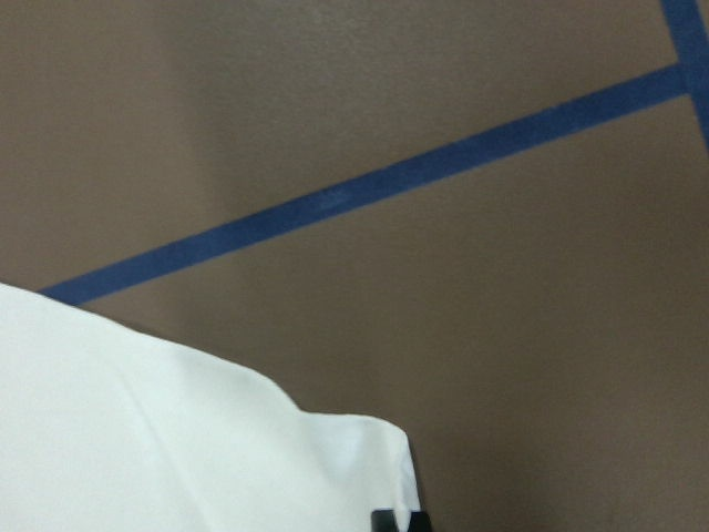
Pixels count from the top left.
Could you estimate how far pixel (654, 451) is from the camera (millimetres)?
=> around 165 mm
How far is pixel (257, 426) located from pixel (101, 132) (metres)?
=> around 0.119 m
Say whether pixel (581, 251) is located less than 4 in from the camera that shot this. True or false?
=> false
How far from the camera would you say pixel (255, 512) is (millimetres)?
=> around 183 mm
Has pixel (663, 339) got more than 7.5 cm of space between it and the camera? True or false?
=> true
